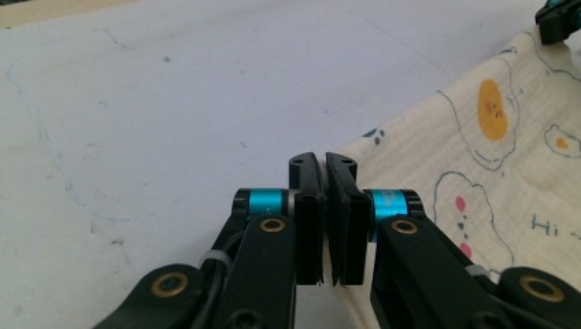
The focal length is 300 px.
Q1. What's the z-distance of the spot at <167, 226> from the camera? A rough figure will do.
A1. 15 centimeters.

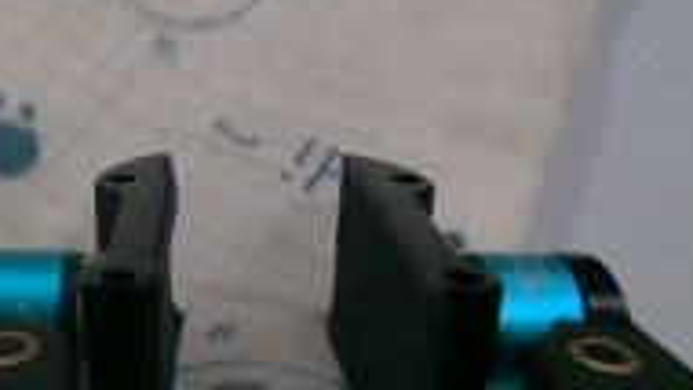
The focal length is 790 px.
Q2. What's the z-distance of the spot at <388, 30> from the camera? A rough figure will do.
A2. 16 centimeters.

